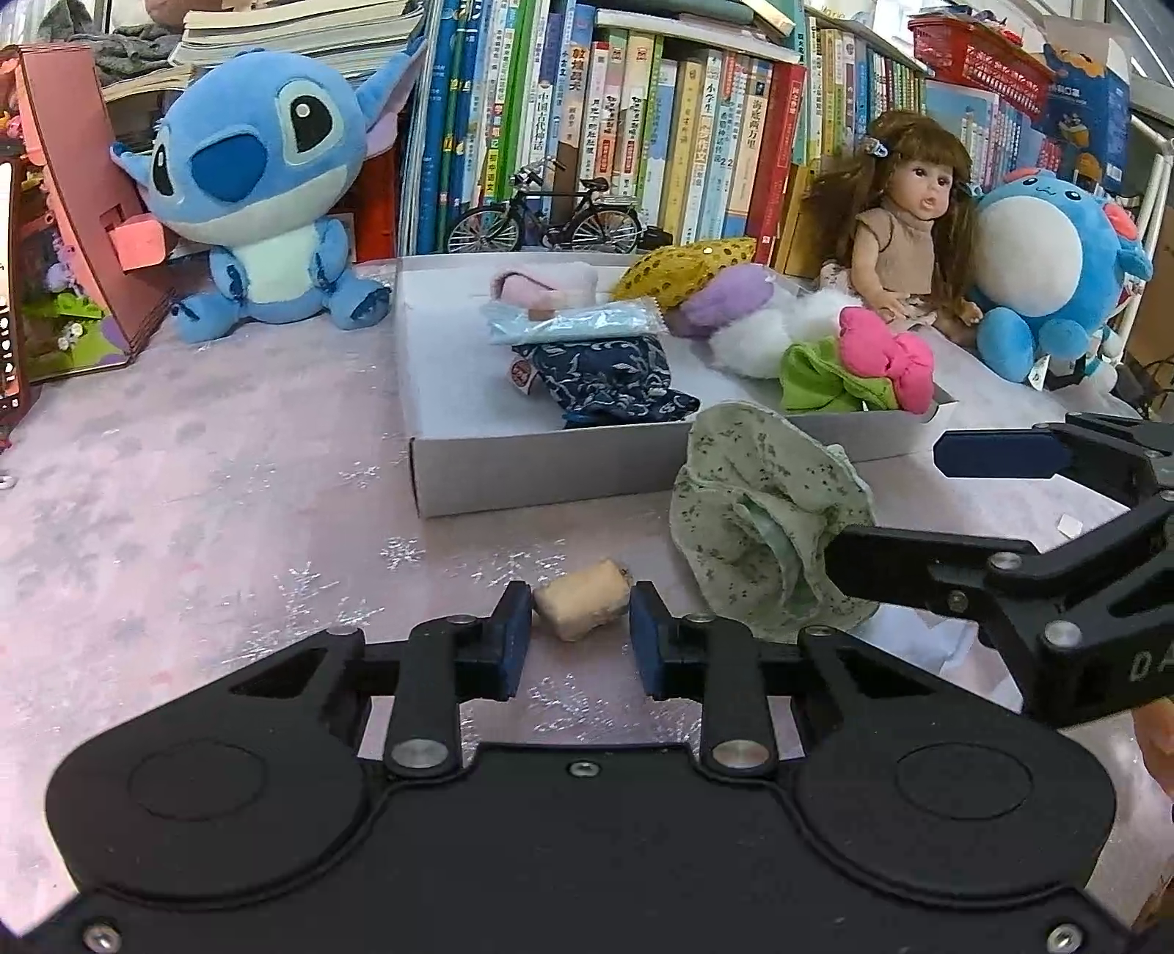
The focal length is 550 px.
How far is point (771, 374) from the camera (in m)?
0.285
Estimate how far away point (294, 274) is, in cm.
29.5
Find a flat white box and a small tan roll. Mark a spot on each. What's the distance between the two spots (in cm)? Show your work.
Flat white box: at (514, 475), depth: about 19.7 cm
Small tan roll: at (581, 608), depth: about 15.8 cm
Difference across the image: about 4.5 cm
Depth difference = 19.7 - 15.8 = 3.9 cm
Total distance = sqrt(difference across the image^2 + depth difference^2) = sqrt(4.5^2 + 3.9^2) = 6.0 cm
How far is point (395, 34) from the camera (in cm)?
28.9
